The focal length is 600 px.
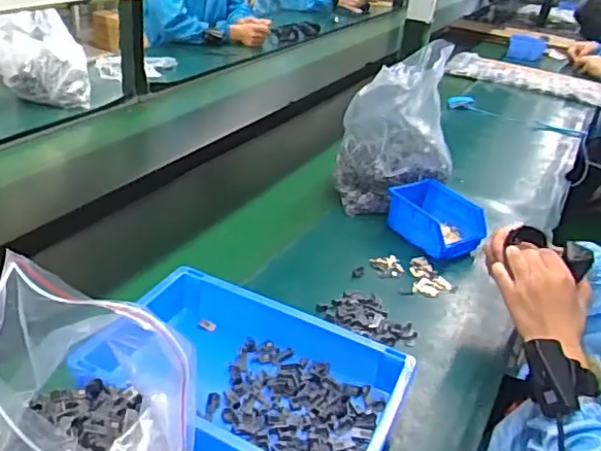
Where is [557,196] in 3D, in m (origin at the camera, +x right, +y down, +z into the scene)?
(0.534, -0.061, 1.277)

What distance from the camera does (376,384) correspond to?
682 millimetres

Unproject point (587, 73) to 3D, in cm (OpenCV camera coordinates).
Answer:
(106.2, -56.5, 228.1)

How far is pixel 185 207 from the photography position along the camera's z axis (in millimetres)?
1635

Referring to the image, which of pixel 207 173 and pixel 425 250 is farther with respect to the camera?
pixel 207 173

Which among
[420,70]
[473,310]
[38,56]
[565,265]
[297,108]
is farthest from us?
[297,108]

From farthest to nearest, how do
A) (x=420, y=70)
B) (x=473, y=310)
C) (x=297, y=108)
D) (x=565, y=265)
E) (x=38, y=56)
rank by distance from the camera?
(x=297, y=108)
(x=38, y=56)
(x=420, y=70)
(x=473, y=310)
(x=565, y=265)

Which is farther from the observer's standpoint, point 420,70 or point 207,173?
point 207,173

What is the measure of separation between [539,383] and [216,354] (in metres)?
0.35

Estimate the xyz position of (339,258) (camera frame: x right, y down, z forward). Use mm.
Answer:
(61, 53, 955)

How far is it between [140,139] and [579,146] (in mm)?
1132

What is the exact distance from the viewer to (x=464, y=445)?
0.67m

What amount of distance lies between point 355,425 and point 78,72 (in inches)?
45.47

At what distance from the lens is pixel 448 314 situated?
35.33 inches

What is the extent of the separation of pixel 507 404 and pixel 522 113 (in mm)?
1909

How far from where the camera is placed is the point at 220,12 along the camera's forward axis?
2339 millimetres

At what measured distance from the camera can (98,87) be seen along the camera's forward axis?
4.984 feet

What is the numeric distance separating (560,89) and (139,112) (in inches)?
52.01

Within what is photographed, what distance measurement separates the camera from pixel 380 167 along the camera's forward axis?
107.6cm

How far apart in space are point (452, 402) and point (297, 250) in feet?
1.13

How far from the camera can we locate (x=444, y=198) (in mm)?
1085

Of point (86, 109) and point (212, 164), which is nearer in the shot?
point (86, 109)

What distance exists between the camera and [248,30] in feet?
7.19
